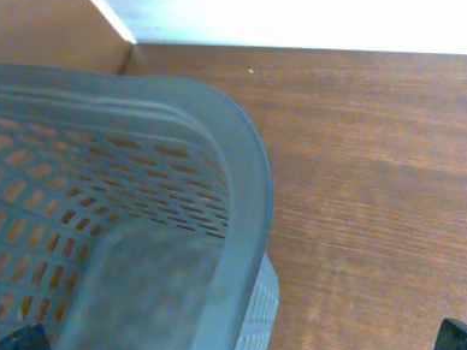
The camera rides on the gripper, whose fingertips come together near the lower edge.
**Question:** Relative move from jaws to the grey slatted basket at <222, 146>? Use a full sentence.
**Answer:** You'd move 1.0 centimeters to the left, 2.0 centimeters up and 9.4 centimeters forward.

